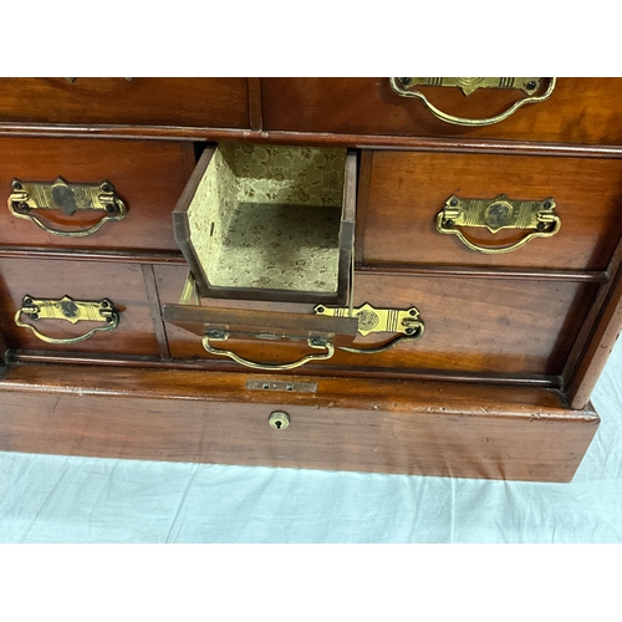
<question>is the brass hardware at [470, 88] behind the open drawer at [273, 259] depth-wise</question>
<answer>No.</answer>
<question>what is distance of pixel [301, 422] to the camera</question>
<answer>Roughly 26.1 inches.</answer>
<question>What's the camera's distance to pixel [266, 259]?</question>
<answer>Roughly 24.3 inches.</answer>
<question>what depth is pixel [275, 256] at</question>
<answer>Roughly 24.3 inches.</answer>
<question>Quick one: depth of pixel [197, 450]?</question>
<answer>Roughly 27.5 inches.</answer>
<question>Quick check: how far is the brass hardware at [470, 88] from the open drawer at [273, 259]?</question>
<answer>Roughly 7.2 inches.</answer>
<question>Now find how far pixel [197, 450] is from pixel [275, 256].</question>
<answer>Roughly 7.1 inches.</answer>
